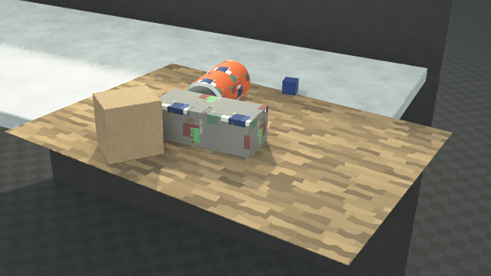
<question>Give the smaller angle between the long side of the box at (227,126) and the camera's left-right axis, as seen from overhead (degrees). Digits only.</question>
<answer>23</answer>
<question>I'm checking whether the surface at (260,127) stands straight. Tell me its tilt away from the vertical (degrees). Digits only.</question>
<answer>0</answer>
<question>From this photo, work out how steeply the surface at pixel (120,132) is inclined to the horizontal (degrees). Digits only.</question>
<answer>90</answer>
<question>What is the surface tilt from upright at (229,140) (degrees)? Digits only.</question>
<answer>0</answer>
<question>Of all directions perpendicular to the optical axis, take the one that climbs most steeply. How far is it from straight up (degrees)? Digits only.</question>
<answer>26</answer>
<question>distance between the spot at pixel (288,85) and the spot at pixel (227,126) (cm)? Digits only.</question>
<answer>24.7</answer>
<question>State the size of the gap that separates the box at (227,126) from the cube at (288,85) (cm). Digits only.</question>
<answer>18.0</answer>
